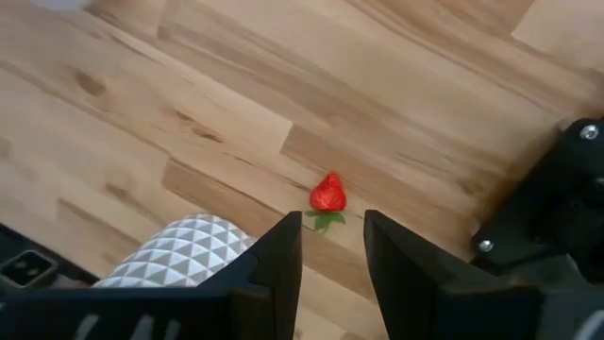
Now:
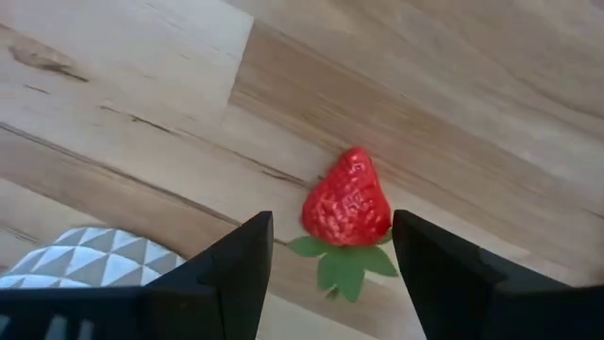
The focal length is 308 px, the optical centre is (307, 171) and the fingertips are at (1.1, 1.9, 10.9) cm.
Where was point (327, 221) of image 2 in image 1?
[319, 203]
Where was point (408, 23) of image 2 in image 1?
[349, 128]
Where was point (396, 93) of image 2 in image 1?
[349, 152]
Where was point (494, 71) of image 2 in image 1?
[384, 146]
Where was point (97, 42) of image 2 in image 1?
[230, 127]
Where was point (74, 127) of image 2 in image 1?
[208, 161]
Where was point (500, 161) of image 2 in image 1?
[392, 181]
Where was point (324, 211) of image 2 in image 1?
[318, 199]
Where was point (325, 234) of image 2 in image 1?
[318, 207]
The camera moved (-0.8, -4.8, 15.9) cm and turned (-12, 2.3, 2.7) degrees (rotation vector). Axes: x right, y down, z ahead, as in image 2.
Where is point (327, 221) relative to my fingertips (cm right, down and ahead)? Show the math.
In image 1: (319, 203)
Lens distortion: small
Without the rotation = (319, 203) rotated by (12, -2.3, -2.7) degrees = (307, 138)
Shift in y = 138 - 221 = -83 px
Pixels from centre = 138 - 171 = -33 px
Depth = (focal length · move down - pixels from centre · move ahead) / shift = (308 · (-4.8) - (-33) · 15.9) / (-83) = (-1478.4 - (-524.7)) / (-83) = -953.7 / (-83) = 11.5 cm
Right of the camera = (x - centre x) · depth / focal length = (327 - 307) · 11.5 / 308 = 0.7 cm
Down from the camera = (y - centre y) · depth / focal length = (221 - 171) · 11.5 / 308 = 1.9 cm
From the fingertips = (right, down, depth) - fingertips = (0.7, 1.9, 11.5) - (1.1, 1.9, 10.9) = (-0.4, 0.0, 0.6) cm
Between the fingers? maybe
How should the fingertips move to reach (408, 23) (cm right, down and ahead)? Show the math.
In image 1: (349, 128)
Lens distortion: small
Without the rotation = (349, 128) rotated by (12, -2.3, -2.7) degrees = (335, 58)
Shift in x = 335 - 408 = -73 px
Pixels from centre = 335 - 307 = 28 px
Depth = (focal length · move right - pixels from centre · move ahead) / shift = (308 · (-0.8) - 28 · 15.9) / (-73) = (-246.4 - 445.2) / (-73) = -691.6 / (-73) = 9.5 cm
Right of the camera = (x - centre x) · depth / focal length = (408 - 307) · 9.5 / 308 = 3.1 cm
Down from the camera = (y - centre y) · depth / focal length = (23 - 171) · 9.5 / 308 = -4.6 cm
From the fingertips = (right, down, depth) - fingertips = (3.1, -4.6, 9.5) - (1.1, 1.9, 10.9) = (2.0, -6.5, -1.4) cm
Between the fingers? no
